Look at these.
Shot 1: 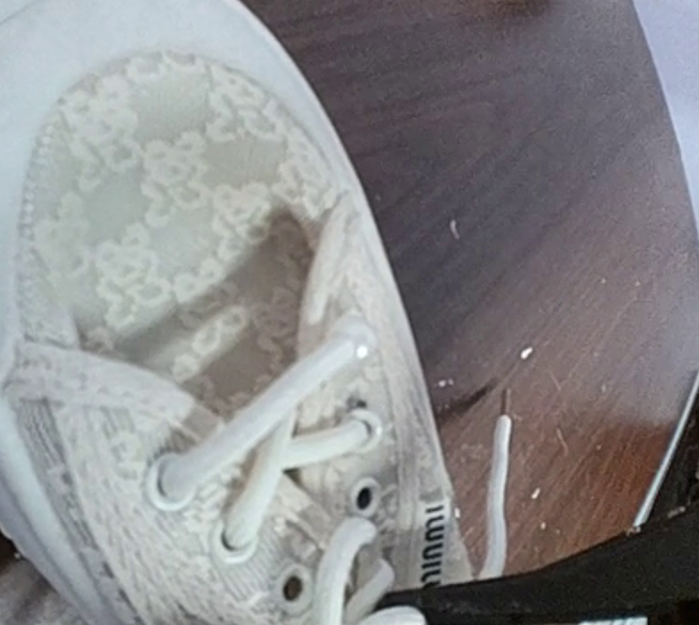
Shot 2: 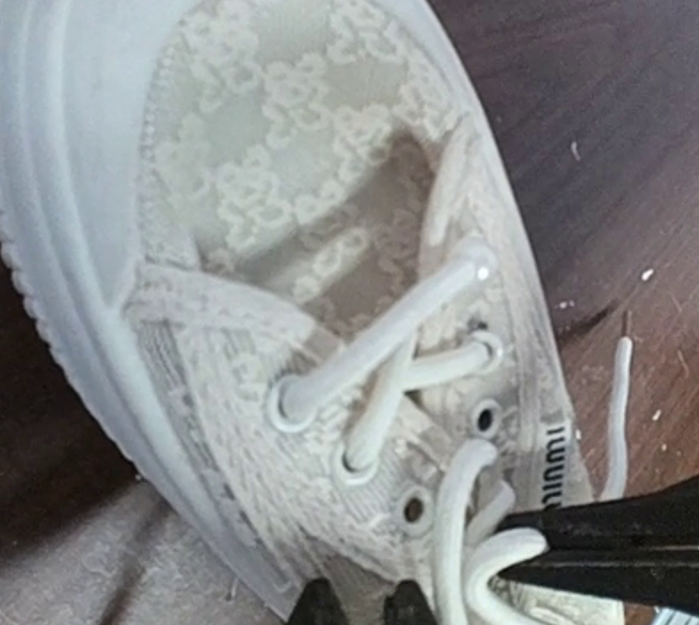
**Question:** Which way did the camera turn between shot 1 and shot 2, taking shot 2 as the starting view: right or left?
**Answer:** Right

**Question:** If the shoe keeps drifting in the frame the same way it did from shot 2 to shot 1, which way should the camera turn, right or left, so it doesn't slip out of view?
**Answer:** Left

